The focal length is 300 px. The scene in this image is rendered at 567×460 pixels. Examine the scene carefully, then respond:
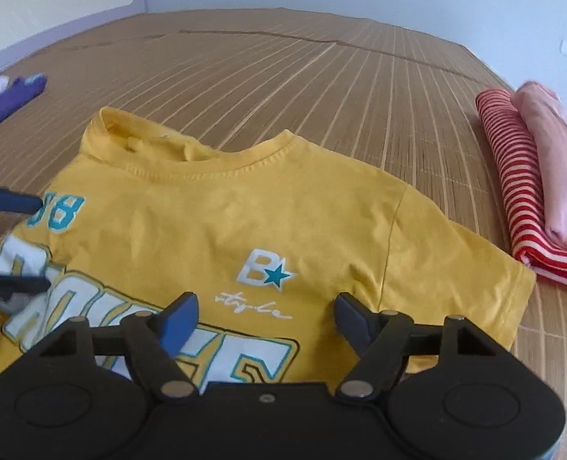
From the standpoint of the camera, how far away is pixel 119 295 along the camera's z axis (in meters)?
0.145

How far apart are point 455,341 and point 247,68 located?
0.450 m

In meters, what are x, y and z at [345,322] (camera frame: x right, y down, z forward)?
(0.026, 0.037, 0.119)

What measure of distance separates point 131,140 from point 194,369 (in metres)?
0.204

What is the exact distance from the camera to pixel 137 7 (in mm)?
1415

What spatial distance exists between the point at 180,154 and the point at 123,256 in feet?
0.325

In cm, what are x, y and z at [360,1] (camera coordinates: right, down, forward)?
(40.3, -113.8, 117.0)

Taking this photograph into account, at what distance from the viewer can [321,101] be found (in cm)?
32.7

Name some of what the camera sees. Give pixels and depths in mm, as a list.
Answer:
- striped garment (514,165): 196 mm
- shirt (227,214): 180 mm

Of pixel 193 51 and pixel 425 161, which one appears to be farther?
pixel 193 51

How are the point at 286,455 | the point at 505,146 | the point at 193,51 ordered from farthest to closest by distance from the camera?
the point at 193,51, the point at 505,146, the point at 286,455

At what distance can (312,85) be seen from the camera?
365 mm

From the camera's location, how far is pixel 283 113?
0.977 feet

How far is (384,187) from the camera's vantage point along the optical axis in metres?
0.193

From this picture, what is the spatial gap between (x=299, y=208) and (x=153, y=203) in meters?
0.095

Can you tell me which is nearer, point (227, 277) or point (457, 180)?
point (227, 277)

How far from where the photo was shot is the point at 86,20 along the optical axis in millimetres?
1128

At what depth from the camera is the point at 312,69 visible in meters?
0.416
